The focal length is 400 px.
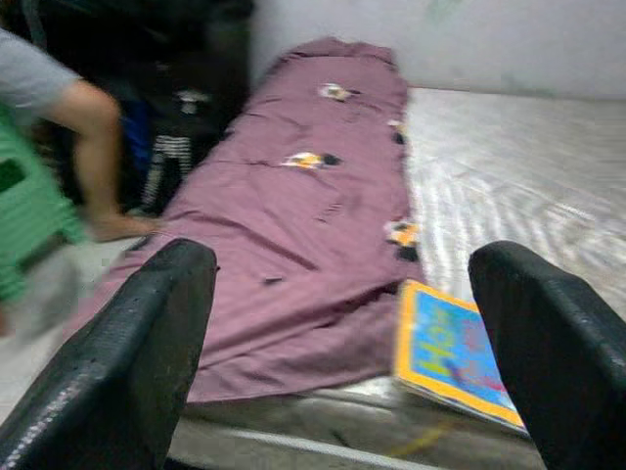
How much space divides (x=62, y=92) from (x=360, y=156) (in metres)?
0.758

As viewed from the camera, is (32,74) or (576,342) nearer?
(576,342)

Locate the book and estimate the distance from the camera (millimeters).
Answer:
(444, 352), 473 millimeters

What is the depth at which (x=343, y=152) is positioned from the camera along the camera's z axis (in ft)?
3.107

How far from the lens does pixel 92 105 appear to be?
3.362 ft

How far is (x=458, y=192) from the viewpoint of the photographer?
85.3 cm

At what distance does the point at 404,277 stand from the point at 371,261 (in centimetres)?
8.2

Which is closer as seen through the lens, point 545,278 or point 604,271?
point 545,278

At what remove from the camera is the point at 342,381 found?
18.60 inches

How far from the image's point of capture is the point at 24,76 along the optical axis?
3.132 ft

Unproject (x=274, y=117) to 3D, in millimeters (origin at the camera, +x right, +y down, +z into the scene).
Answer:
(-108, -320, 1117)

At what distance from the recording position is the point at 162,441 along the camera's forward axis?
0.071m

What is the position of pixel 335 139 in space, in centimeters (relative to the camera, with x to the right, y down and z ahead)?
(5.5, -23.1, 100.6)

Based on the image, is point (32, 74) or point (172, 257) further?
point (32, 74)

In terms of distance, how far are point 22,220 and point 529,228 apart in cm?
122.8

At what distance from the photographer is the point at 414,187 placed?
865mm

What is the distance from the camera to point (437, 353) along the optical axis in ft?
1.538

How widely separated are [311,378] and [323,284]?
4.71 inches
